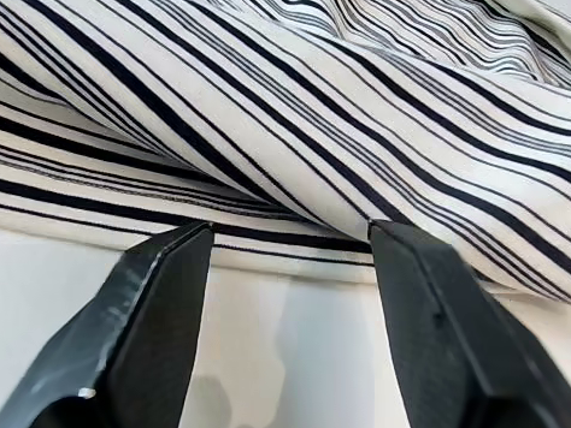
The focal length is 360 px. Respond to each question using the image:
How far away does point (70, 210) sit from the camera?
11.3 centimetres

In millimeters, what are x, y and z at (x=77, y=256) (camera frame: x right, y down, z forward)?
(-59, 12, 107)

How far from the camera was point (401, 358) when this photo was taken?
0.252ft

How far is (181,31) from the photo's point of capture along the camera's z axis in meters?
0.116

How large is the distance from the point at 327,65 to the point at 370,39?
8.1 cm

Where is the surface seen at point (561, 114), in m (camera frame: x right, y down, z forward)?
(0.104, -0.037, 0.134)

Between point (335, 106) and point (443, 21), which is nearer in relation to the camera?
point (335, 106)

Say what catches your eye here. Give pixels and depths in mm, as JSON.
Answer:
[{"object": "hem", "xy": [275, 241], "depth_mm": 123}]

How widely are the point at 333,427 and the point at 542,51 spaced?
246 millimetres

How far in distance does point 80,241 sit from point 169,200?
28 millimetres

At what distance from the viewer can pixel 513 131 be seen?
0.131 metres

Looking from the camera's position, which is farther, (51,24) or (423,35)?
(423,35)

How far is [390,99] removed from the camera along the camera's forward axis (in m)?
0.126

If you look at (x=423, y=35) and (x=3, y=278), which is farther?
(x=423, y=35)

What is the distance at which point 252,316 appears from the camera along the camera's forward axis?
0.361 feet

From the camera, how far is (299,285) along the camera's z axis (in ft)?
0.386

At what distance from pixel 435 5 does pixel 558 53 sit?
81 mm

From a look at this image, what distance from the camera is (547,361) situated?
0.180 feet
